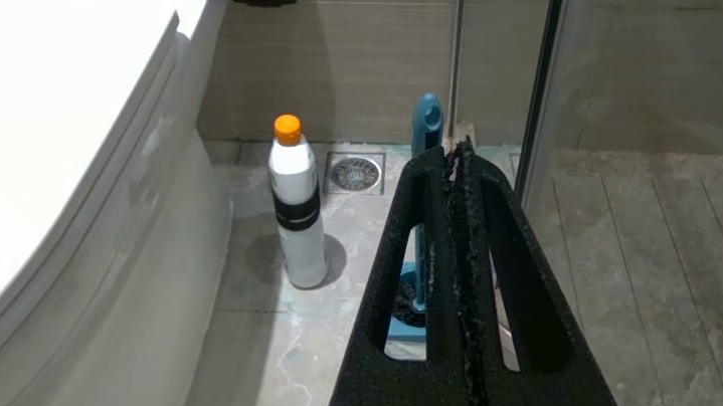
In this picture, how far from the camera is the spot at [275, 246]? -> 86.1 cm
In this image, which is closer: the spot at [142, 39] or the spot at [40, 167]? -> The spot at [40, 167]
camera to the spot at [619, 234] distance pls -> 82.0 cm
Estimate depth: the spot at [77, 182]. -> 42.3 cm
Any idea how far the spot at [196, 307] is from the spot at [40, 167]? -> 35.0 cm
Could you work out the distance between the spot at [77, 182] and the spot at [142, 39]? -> 17.5 cm
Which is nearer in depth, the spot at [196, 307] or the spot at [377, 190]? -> The spot at [196, 307]
